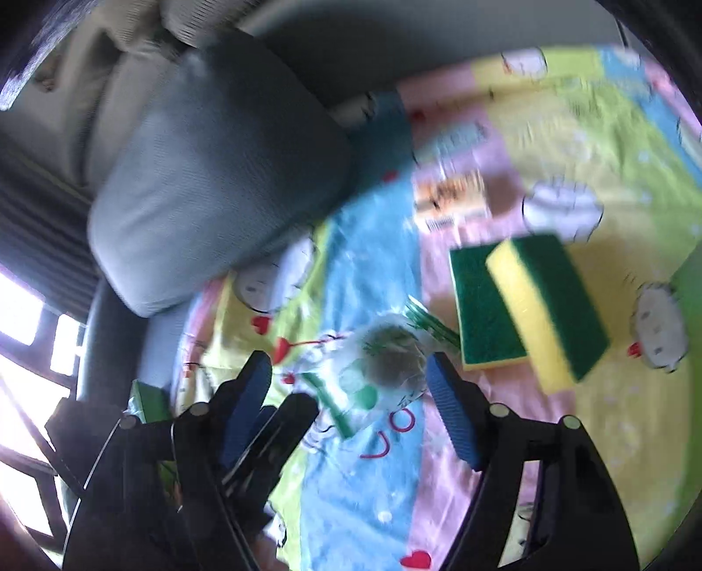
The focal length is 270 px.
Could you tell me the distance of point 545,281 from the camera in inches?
4.42

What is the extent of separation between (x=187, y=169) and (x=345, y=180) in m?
0.21

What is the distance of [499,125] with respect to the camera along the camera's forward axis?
24.6 centimetres

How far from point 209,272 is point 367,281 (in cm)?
25.6

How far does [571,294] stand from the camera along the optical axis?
0.371 ft

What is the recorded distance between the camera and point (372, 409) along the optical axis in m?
0.14

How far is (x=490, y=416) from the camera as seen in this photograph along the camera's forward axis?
2.74 inches

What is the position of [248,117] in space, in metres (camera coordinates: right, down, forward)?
(-0.116, -0.188, 0.242)

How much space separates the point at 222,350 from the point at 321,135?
313 millimetres

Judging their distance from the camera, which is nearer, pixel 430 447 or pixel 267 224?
pixel 430 447

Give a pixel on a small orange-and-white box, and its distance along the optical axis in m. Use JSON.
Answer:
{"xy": [452, 198], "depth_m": 0.217}

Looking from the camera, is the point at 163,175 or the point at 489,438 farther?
the point at 163,175

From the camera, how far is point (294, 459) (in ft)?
0.74

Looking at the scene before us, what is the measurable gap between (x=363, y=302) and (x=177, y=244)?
293 millimetres

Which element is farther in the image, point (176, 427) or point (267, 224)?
point (267, 224)

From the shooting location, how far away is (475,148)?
0.819ft

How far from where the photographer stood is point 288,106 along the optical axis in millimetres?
261

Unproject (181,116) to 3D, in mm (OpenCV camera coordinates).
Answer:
(-211, -210, 234)
